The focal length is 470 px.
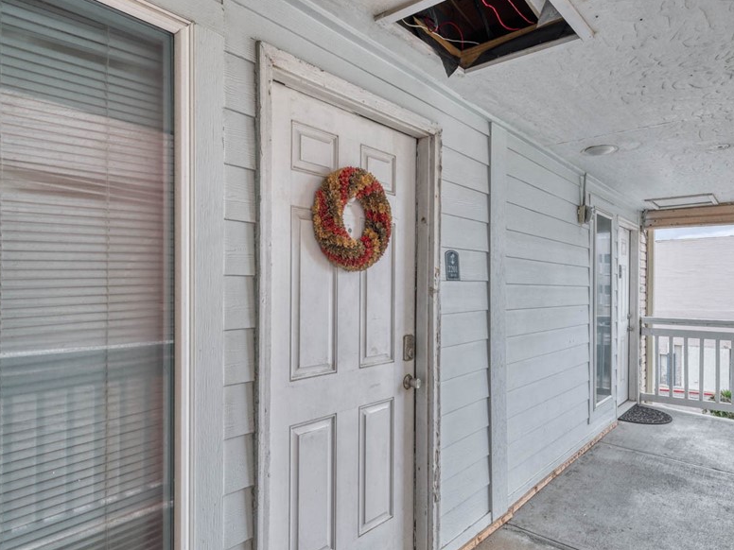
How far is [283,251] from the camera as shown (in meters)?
1.67

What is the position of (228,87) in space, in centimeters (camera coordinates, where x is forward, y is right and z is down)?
(141, -39, -53)

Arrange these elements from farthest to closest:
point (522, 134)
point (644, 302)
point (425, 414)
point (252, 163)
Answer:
point (644, 302), point (522, 134), point (425, 414), point (252, 163)

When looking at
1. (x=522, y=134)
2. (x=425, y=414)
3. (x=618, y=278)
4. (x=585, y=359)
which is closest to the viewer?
(x=425, y=414)

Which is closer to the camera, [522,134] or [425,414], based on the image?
[425,414]

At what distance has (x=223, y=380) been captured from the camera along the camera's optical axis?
1.37 metres

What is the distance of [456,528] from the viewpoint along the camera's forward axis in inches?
87.3

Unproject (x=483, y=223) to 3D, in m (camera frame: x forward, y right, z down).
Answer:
(2.42, 0.62, -0.27)

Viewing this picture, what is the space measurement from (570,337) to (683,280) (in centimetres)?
1439

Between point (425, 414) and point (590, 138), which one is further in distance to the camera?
point (590, 138)

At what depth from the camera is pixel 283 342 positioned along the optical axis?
1665 millimetres

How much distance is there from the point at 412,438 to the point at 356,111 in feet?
4.70

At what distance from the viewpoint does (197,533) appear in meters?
1.29

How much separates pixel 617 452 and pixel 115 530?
3.57 metres

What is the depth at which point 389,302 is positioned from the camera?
2.02 metres

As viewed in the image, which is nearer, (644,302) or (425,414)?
(425,414)

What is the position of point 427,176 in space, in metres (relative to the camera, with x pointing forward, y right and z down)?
(2.12, 0.28, -0.44)

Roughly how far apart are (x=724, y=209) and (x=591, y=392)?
2614 millimetres

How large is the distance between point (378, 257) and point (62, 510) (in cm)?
122

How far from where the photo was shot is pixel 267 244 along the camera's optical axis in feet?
4.87

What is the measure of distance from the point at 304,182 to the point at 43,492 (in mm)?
1137

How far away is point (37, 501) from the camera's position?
1.09 m

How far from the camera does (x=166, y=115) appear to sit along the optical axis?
131 centimetres
